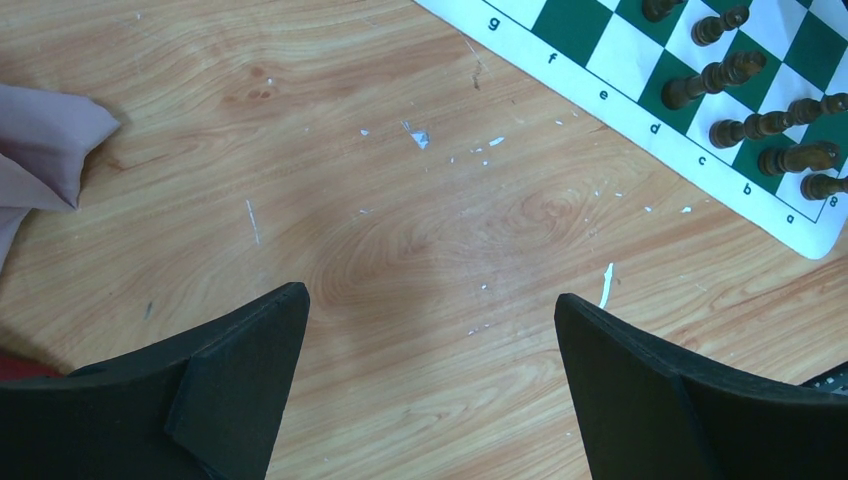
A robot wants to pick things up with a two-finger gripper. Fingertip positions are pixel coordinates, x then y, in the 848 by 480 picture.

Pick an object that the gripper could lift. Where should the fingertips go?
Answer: [[670, 76], [738, 87]]

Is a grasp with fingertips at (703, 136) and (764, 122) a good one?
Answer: Yes

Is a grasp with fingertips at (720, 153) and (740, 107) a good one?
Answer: Yes

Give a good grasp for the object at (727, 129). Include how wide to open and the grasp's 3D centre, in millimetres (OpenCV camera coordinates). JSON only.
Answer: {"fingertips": [[719, 97], [748, 166]], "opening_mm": 44, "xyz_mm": [175, -64, 247]}

